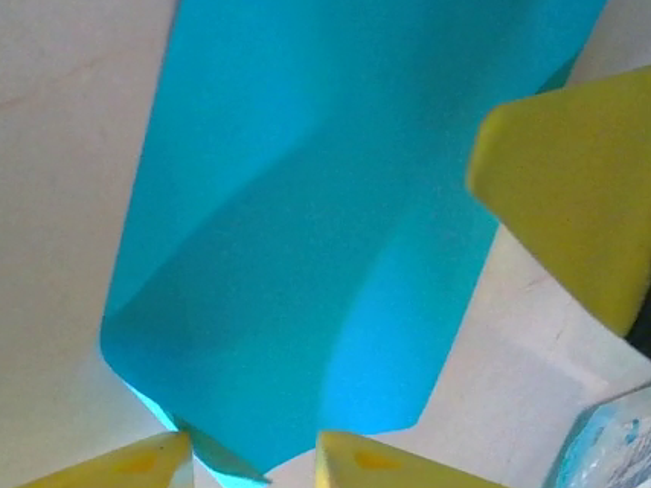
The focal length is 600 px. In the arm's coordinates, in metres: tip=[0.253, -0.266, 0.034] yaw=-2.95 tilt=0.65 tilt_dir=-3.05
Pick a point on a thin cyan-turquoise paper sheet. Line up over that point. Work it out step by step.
Thin cyan-turquoise paper sheet: pixel (305, 246)
Where the gripper would land: (194, 399)
Offset right in the picture ≈ 0.024 m
Offset up in the picture ≈ 0.024 m
Picture right, in the arm's axes = (cos(yaw), sin(yaw)) = (cos(-2.95), sin(-2.95)) = (-0.982, -0.190)
Picture up, in the arm's axes = (-sin(yaw), cos(yaw)) = (0.190, -0.982)
Move = offset right × picture right + offset up × picture up = 0.024 × (-0.982, -0.190) + 0.024 × (0.190, -0.982) = (-0.019, -0.028) m
New position = tip + move = (0.253, -0.266) + (-0.019, -0.028) = (0.234, -0.294) m
Distance to move = √((-0.019)² + (-0.028)²) = 0.034 m
Lined up before moving (within 0.02 m)? 0.034 ≥ 0.02, so no
